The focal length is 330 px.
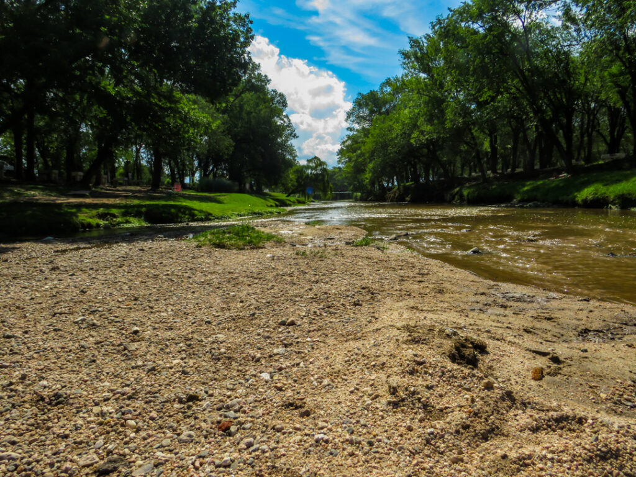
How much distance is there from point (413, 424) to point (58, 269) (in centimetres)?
754

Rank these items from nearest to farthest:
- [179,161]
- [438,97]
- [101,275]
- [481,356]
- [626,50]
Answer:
[481,356]
[101,275]
[626,50]
[438,97]
[179,161]

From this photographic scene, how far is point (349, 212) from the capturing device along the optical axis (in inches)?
1250

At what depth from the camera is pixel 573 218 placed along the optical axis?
15.6 m

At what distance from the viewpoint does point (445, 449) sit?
206 centimetres

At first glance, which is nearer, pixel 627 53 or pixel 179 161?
pixel 627 53

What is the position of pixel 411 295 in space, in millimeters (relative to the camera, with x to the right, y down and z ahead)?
(1491, 907, 5203)

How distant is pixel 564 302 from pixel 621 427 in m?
3.35

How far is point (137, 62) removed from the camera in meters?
18.2

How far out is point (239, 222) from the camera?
20.6 metres

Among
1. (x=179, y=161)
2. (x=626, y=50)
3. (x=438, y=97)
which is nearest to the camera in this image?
(x=626, y=50)

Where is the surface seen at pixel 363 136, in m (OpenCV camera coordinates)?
(9.69, -21.99, 70.19)

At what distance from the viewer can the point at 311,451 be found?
6.88ft

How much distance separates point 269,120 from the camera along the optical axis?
171ft

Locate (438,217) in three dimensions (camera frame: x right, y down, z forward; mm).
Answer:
(7541, -1299, 20359)

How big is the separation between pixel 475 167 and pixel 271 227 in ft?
243

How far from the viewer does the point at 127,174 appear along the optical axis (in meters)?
77.4

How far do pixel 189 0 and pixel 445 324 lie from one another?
2129 centimetres

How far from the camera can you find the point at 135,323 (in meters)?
4.03

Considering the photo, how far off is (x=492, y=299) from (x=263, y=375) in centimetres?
398

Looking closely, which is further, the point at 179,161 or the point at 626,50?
the point at 179,161

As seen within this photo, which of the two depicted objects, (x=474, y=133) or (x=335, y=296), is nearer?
(x=335, y=296)

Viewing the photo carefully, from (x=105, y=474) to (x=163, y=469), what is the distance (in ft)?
1.14
